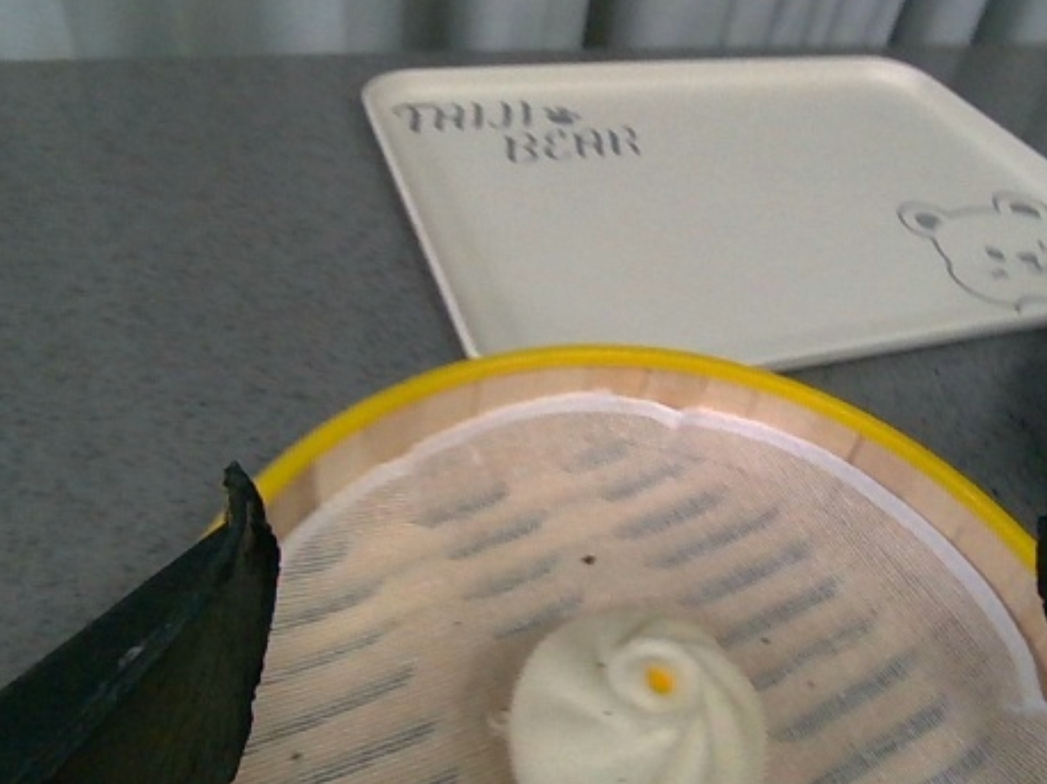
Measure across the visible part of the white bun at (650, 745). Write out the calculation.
Physical span ≈ 5.5 cm
Edges: (510, 745), (764, 745)
Span in pixels = 764 - 510 = 254 px
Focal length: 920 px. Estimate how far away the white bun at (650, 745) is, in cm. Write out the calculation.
Distance = focal length × physical span / span in pixels = 920 × 5.5 / 254 = 19.9 cm
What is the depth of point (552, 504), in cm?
26.8
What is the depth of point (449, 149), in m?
0.48
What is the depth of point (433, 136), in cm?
49.5
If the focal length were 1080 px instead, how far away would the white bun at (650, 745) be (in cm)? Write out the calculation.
Distance = focal length × physical span / span in pixels = 1080 × 5.5 / 254 = 23.4 cm
